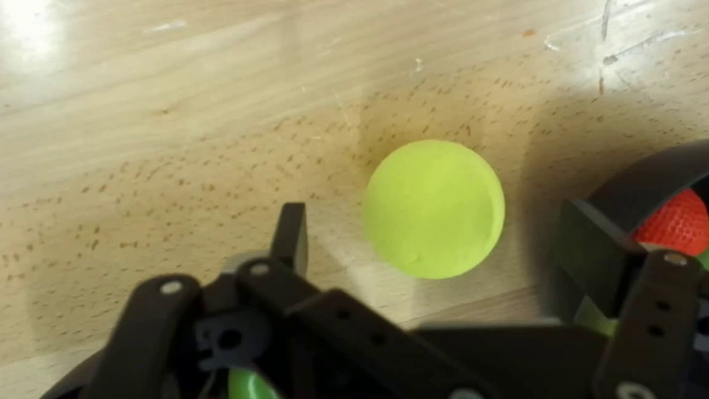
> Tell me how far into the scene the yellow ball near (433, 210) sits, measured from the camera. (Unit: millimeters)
170 millimeters.
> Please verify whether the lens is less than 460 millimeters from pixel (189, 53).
Yes.
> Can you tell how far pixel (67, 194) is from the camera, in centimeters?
21.3 centimeters.
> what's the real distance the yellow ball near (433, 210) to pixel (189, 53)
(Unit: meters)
0.122 meters.
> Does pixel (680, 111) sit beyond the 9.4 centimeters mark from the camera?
Yes.
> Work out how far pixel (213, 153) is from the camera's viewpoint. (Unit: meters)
0.212 meters.
